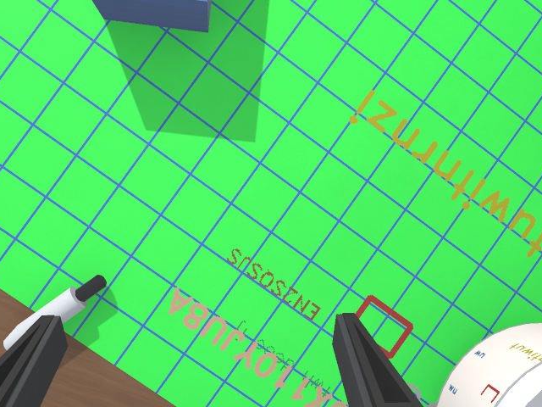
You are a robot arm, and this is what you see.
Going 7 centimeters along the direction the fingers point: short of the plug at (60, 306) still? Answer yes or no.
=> No
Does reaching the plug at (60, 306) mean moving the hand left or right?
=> For the plug at (60, 306), it's left.
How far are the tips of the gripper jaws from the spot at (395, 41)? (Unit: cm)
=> Around 13.2 centimeters, I'd say.
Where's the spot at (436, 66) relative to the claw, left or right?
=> Pretty sure it's right.
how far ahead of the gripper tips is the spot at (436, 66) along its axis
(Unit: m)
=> Something like 0.087 meters.
